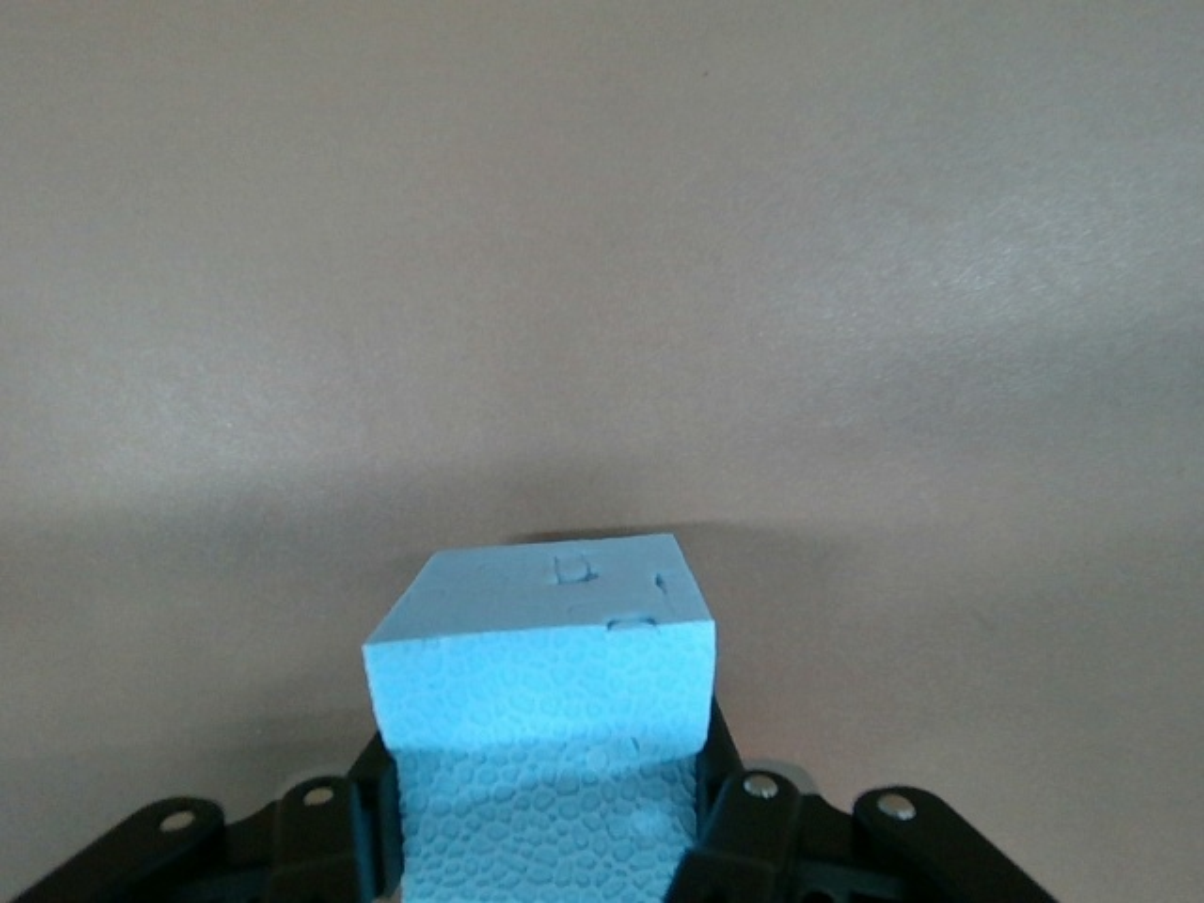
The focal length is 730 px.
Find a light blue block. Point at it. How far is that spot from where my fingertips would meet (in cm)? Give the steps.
Where the fingertips would meet: pixel (558, 719), depth: about 16.4 cm
Light blue block: pixel (540, 676), depth: about 12.2 cm
Ahead = object depth - fingertip depth = 12.2 - 16.4 = -4.2 cm
Right of the fingertips: about 0.0 cm
Down from the fingertips: about -2.3 cm
Straight-line distance = sqrt(ahead^2 + right^2 + down^2) = sqrt((-4.2)^2 + 0.0^2 + (-2.3)^2) = 4.8 cm
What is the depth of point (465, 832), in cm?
12.5
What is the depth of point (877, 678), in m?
0.199
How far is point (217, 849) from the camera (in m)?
0.106
